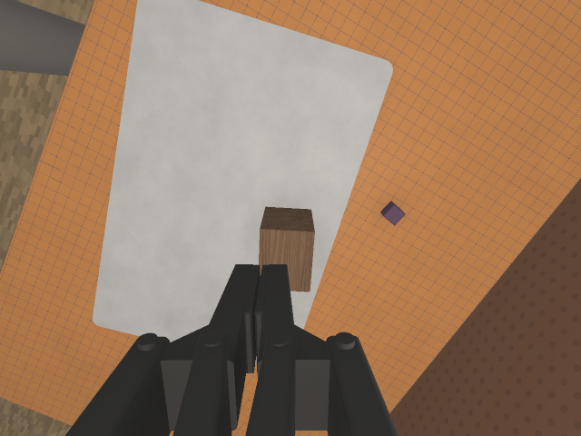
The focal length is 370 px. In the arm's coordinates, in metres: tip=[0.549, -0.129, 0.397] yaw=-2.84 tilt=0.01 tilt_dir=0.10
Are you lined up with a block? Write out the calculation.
Block: at (289, 243)
Going straight down, the gripper lands at: (284, 151)
Gap right in the picture ≈ 0.007 m
Gap up in the picture ≈ -0.092 m
Picture right, in the arm's axes = (cos(yaw), sin(yaw)) = (cos(-2.84), sin(-2.84)) = (-0.955, -0.297)
Picture up, in the arm's axes = (-sin(yaw), cos(yaw)) = (0.297, -0.955)
Move = gap right · picture right + gap up · picture up = 0.007 · (-0.955, -0.297) + (-0.092) · (0.297, -0.955) = (-0.034, 0.086) m
Goal = tip + move = (0.549, -0.129) + (-0.034, 0.086) = (0.515, -0.043) m
Distance to move = √((-0.034)² + 0.086²) = 0.092 m
Lined up (within 0.02 m)? 0.092 ≥ 0.02, so no
